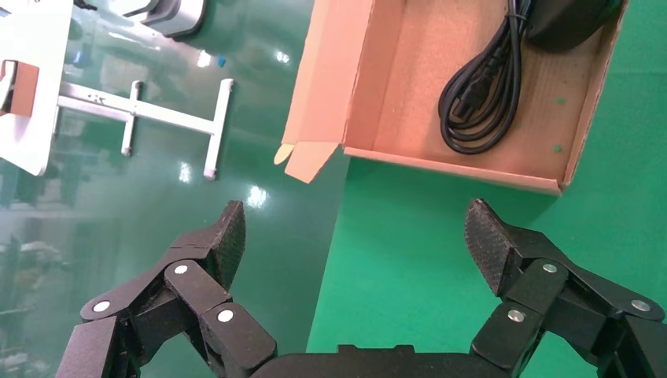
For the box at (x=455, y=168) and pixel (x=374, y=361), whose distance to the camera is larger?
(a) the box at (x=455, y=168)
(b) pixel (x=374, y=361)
a
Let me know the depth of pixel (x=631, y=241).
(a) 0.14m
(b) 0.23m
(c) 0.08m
b
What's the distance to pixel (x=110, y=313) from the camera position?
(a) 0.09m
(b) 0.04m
a
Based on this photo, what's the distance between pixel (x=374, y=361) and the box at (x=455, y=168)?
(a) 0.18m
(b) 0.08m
a
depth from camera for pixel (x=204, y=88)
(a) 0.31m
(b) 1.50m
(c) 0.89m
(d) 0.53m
b
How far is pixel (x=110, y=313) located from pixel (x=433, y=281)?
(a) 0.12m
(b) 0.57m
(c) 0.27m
c
